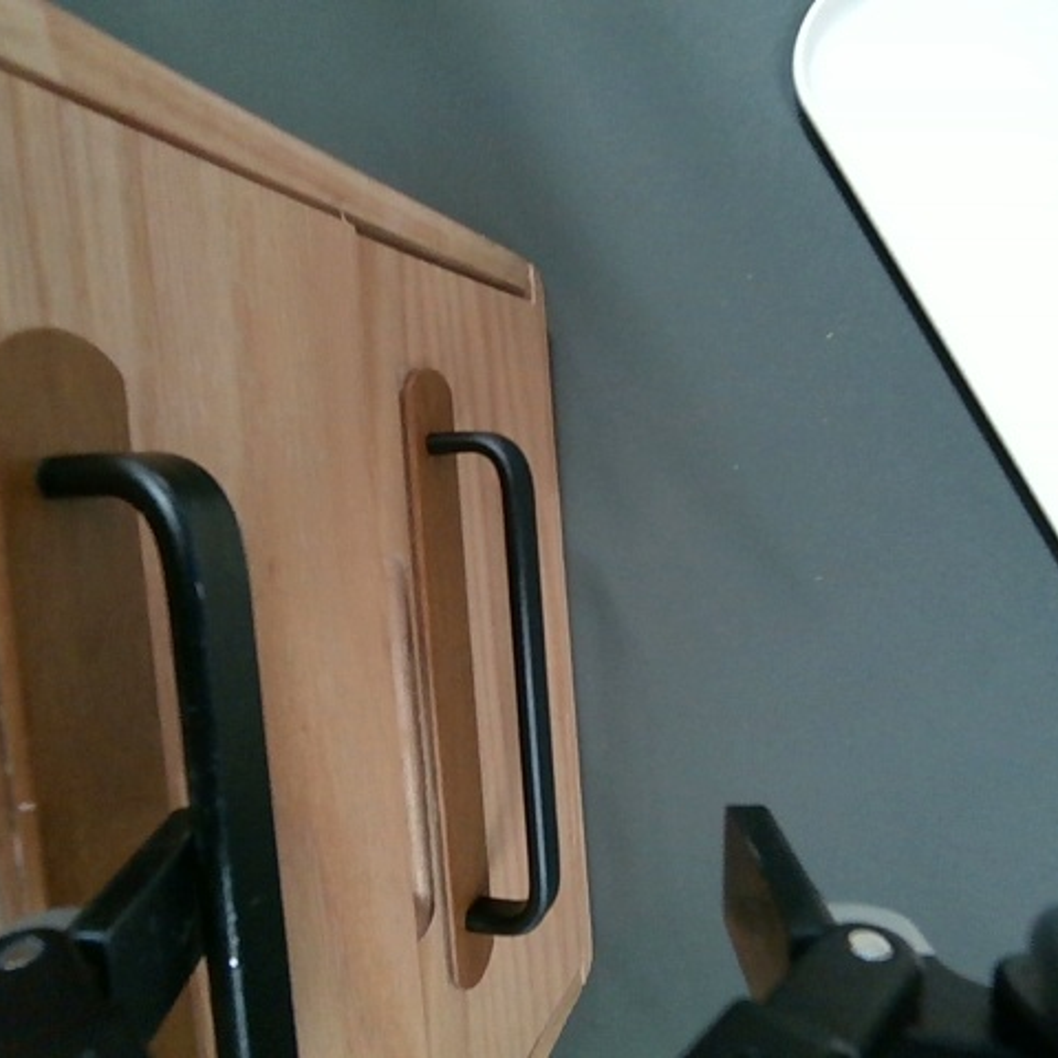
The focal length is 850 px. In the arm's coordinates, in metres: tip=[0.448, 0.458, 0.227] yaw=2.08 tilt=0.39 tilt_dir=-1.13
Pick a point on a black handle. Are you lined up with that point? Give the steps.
Black handle: at (492, 915)
Where the gripper would land: (709, 589)
Offset right in the image ≈ -0.049 m
Offset up in the image ≈ -0.092 m
Image right, in the arm's axes = (cos(yaw), sin(yaw)) = (cos(2.08), sin(2.08)) = (-0.487, 0.873)
Image up, in the arm's axes = (-sin(yaw), cos(yaw)) = (-0.873, -0.487)
Move = offset right × image right + offset up × image up = -0.049 × (-0.487, 0.873) + (-0.092) × (-0.873, -0.487) = (0.104, 0.002) m
Target = tip + move = (0.448, 0.458) + (0.104, 0.002) = (0.552, 0.460) m
Length of the move = √(0.104² + 0.002²) = 0.104 m
Lined up (within 0.02 m)? 0.104 ≥ 0.02, so no
